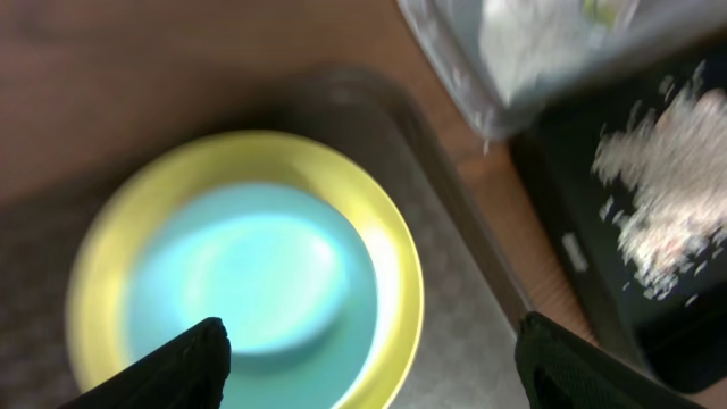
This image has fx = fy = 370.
Moving straight along its axis, the tool tip reaches the level of the light blue bowl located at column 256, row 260 after 11.0 centimeters.
To line up with the light blue bowl, the gripper must shift left.
The along-axis distance from the fingertips to the black tray located at column 667, row 335 works out to 11.5 centimeters.
For the fingers to line up with the black tray located at column 667, row 335, the hand should shift 20.6 centimeters right.
